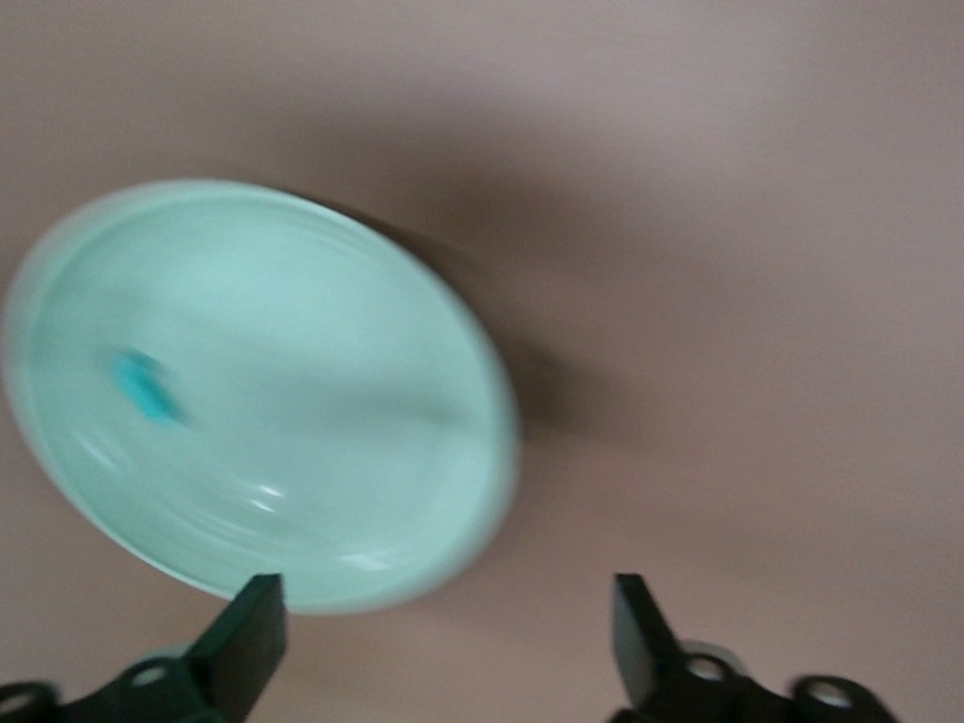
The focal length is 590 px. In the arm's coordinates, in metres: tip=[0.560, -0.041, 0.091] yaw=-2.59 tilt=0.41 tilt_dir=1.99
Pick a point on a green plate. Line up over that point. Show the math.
Green plate: pixel (246, 383)
Where the gripper would land: (472, 421)
Offset right in the image ≈ -0.096 m
Offset up in the image ≈ 0.011 m
Image right, in the arm's axes = (cos(yaw), sin(yaw)) = (cos(-2.59), sin(-2.59)) = (-0.852, -0.524)
Image up, in the arm's axes = (-sin(yaw), cos(yaw)) = (0.524, -0.852)
Move = offset right × image right + offset up × image up = -0.096 × (-0.852, -0.524) + 0.011 × (0.524, -0.852) = (0.088, 0.041) m
New position = tip + move = (0.560, -0.041) + (0.088, 0.041) = (0.648, 0.000) m
Distance to move = √(0.088² + 0.041²) = 0.097 m
Lined up already (within 0.02 m)? 0.097 ≥ 0.02, so no
